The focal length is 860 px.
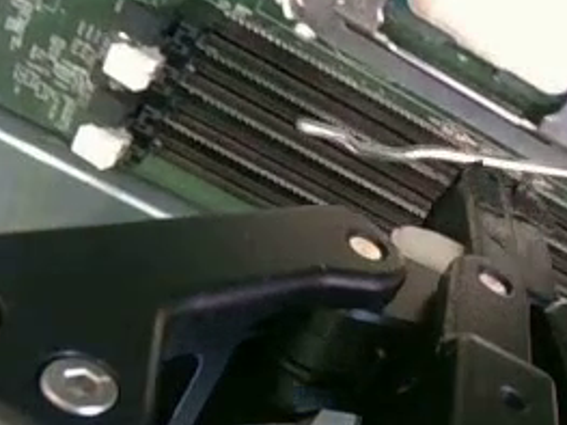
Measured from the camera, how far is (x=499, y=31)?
167mm

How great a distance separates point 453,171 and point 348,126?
0.084 feet

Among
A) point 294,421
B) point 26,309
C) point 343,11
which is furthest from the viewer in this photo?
point 343,11

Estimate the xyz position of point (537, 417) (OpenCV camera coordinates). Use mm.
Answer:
(27, 22, 87)

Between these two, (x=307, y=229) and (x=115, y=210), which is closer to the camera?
(x=307, y=229)

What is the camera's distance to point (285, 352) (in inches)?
4.21

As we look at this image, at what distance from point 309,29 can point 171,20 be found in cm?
2.8

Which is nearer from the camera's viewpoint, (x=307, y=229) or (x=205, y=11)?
(x=307, y=229)

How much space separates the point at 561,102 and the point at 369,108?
1.62 inches

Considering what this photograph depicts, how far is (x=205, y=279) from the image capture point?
0.09m

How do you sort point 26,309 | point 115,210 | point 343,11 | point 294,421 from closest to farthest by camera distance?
point 26,309
point 294,421
point 343,11
point 115,210

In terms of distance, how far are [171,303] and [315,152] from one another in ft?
0.37

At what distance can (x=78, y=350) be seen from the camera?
76 mm

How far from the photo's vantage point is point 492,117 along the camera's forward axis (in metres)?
0.18

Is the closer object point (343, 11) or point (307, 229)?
point (307, 229)

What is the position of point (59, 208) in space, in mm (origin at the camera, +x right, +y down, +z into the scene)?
(-48, -1, 197)

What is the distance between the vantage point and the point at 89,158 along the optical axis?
18.9cm

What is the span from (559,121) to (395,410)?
0.10 m

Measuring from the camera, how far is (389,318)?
0.353ft

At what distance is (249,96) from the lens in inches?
7.50

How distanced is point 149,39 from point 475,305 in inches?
3.68

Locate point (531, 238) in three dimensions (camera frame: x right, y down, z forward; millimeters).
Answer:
(41, 4, 140)

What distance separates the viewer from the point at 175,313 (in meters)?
0.09
